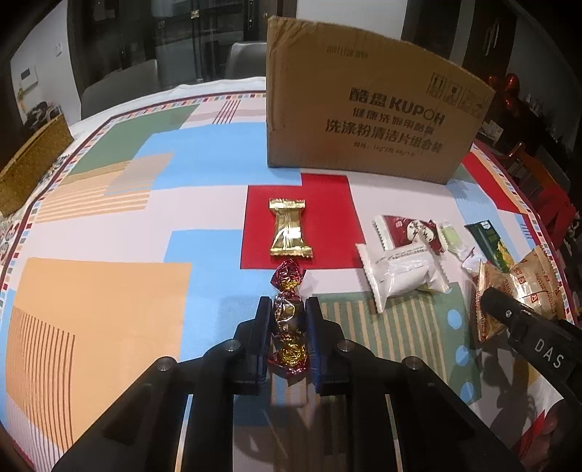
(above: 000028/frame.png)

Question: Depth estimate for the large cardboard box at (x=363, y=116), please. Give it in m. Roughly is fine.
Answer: 0.17 m.

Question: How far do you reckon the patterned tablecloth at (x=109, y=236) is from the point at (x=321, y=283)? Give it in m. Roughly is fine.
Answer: 0.19 m.

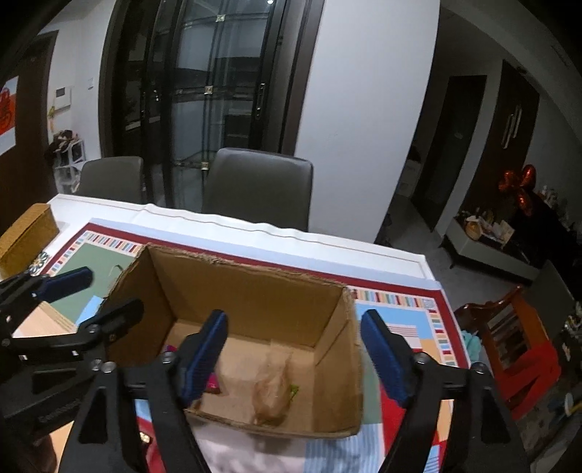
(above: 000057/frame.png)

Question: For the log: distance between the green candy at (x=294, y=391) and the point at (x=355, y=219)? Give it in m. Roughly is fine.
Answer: 1.18 m.

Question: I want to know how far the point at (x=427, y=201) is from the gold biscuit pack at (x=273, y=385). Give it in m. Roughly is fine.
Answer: 3.14 m.

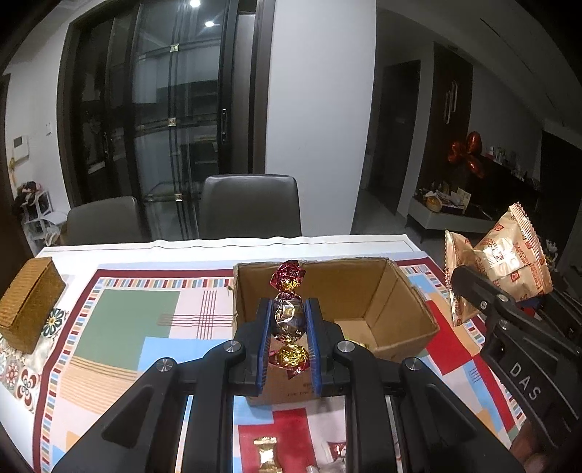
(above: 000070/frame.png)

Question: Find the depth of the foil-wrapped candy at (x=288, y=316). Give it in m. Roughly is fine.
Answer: 0.11 m.

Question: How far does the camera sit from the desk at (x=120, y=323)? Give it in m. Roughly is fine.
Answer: 0.34 m.

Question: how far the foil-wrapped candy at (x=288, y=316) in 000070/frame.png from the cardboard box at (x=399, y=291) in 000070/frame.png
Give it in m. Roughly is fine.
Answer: 0.25 m.

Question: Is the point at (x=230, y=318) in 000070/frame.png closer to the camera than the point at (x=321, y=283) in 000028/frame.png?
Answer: Nope.

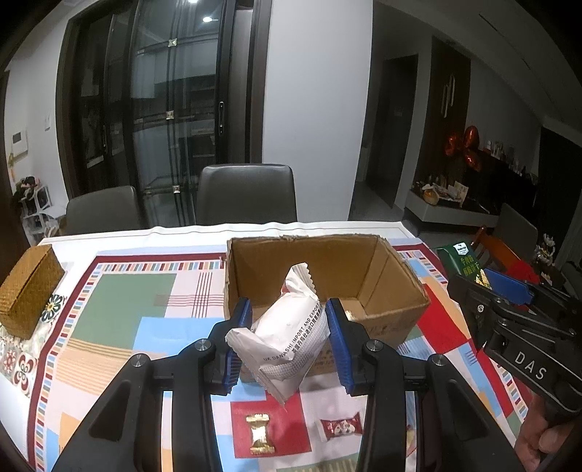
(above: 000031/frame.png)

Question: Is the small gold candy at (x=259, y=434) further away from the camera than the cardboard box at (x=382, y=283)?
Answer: Nope.

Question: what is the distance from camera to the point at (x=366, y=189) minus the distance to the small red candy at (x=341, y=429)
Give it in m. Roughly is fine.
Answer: 3.00 m.

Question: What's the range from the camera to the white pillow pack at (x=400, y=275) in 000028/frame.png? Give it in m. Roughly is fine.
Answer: 0.13 m.

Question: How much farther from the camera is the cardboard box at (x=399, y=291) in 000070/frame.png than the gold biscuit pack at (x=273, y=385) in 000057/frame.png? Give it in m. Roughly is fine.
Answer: 0.07 m.

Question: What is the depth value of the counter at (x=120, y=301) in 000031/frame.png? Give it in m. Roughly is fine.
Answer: 0.36 m.

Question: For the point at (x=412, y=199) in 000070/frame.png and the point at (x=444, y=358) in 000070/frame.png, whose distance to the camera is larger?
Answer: The point at (x=412, y=199) in 000070/frame.png.

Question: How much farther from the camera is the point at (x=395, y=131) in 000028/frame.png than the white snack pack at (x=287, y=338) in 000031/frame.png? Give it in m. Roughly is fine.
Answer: 0.08 m.

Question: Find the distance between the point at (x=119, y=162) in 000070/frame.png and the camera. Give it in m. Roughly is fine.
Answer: 1.17 m.

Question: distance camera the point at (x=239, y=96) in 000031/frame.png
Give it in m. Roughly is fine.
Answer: 1.06 m.

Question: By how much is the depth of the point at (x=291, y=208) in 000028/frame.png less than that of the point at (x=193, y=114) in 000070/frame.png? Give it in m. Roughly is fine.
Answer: 0.89 m.

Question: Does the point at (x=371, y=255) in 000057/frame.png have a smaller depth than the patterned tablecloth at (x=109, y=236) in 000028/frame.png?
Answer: Nope.

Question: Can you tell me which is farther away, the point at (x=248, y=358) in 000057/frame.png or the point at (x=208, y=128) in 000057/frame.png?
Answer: The point at (x=208, y=128) in 000057/frame.png.

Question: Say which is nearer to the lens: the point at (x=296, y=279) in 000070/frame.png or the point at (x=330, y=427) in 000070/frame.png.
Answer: The point at (x=296, y=279) in 000070/frame.png.

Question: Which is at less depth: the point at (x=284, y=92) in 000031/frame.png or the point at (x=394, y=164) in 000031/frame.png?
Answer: The point at (x=284, y=92) in 000031/frame.png.

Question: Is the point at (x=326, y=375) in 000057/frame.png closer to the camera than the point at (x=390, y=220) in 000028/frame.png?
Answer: Nope.

